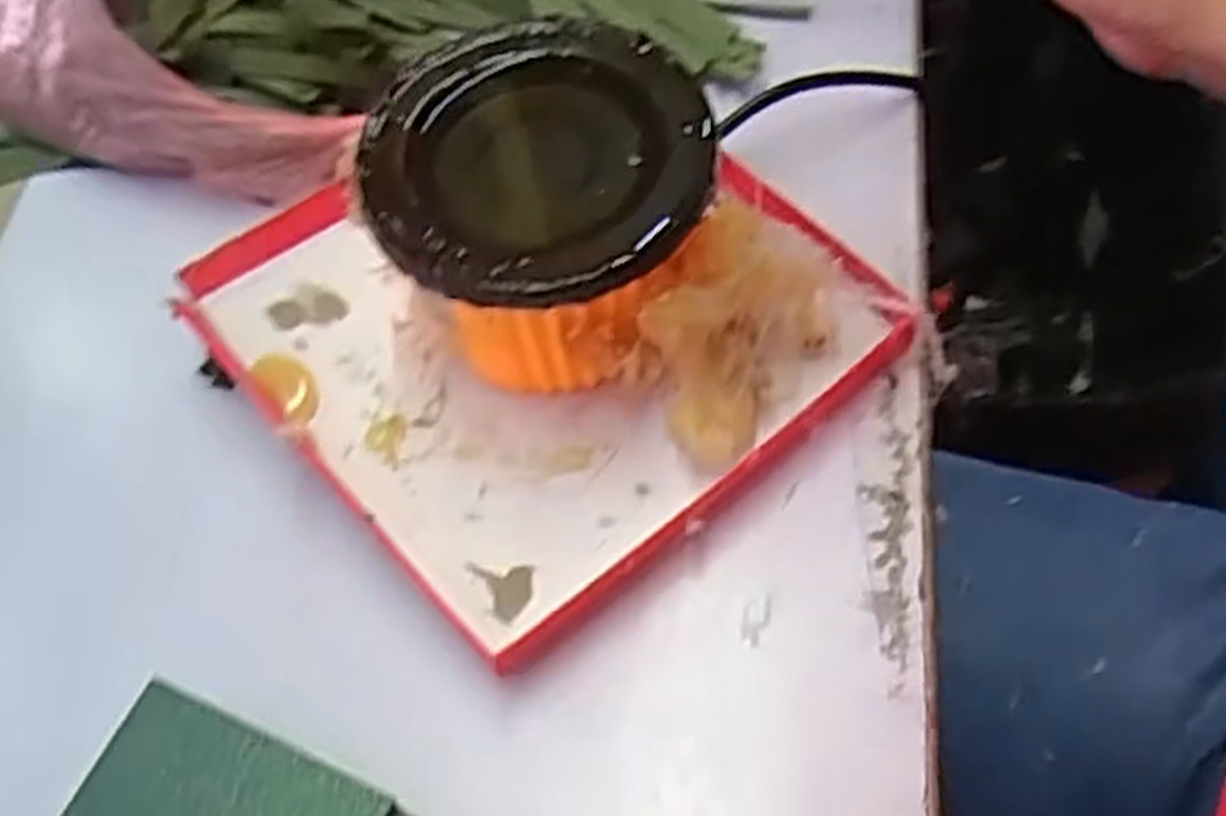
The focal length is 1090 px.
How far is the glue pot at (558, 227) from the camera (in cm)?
37.9
